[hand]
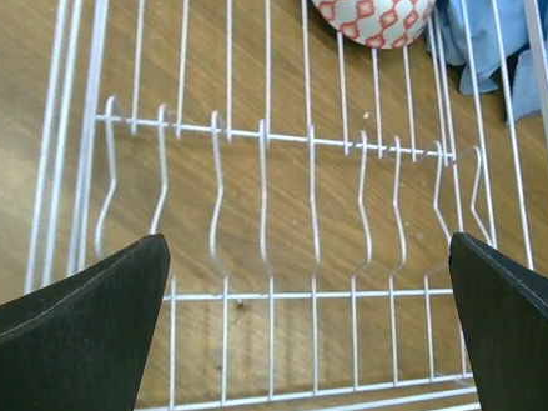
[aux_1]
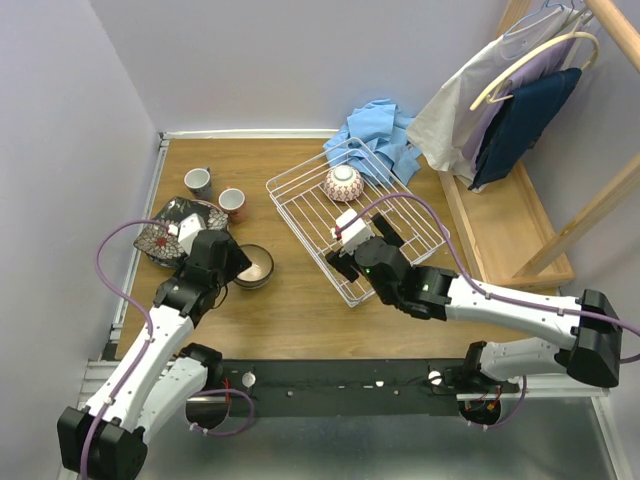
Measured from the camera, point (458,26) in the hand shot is 15 inches away.
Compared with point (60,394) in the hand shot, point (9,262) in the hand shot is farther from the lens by 8 inches.
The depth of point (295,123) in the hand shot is 15 inches.
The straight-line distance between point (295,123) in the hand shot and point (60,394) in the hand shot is 12 inches.
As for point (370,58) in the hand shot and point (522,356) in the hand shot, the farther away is point (370,58) in the hand shot.
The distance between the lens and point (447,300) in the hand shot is 15 inches.
